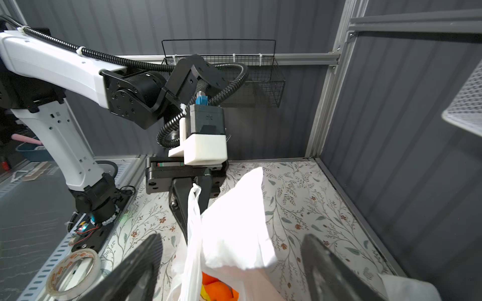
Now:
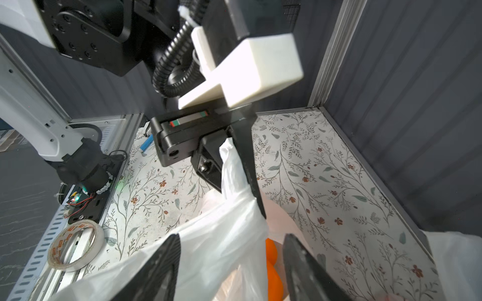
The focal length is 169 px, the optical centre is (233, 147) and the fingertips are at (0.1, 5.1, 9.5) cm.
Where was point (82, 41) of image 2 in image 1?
[127, 106]
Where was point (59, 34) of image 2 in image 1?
[113, 101]
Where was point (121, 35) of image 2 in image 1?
[153, 107]
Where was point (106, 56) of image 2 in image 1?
[139, 116]
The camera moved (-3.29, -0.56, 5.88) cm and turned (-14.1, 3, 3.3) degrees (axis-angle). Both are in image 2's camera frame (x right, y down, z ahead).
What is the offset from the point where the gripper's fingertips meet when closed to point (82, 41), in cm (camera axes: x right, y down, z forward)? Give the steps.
In image 1: (127, 106)
Lens distortion: small, but non-square pixels can throw off triangulation
Depth ≈ 15.1 cm
Right of the camera ≈ -13.5 cm
Down from the camera ≈ -8.9 cm
Offset = (right, down, depth) - fingertips = (-13.5, -8.9, 15.1) - (0.1, 5.1, 9.5) = (-13.6, -14.0, 5.6) cm
Is that point where the fingertips would close? no
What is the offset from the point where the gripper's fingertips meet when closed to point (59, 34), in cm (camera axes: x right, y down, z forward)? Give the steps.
In image 1: (113, 101)
Lens distortion: small, but non-square pixels can throw off triangulation
Depth ≈ 15.0 cm
Right of the camera ≈ -15.5 cm
Down from the camera ≈ -9.4 cm
Offset = (right, down, depth) - fingertips = (-15.5, -9.4, 15.0) - (0.1, 5.1, 9.5) = (-15.6, -14.5, 5.5) cm
Is that point where the fingertips would close? no
